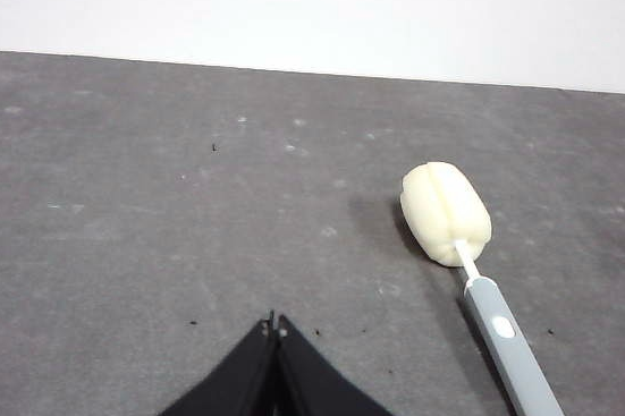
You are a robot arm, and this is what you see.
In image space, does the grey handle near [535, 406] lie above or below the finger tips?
Below.
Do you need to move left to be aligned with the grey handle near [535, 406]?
No.
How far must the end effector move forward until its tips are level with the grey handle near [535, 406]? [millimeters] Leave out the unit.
104
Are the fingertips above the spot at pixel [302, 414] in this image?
Yes.
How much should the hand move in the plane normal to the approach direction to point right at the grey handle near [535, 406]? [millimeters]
128 to the right, 101 down
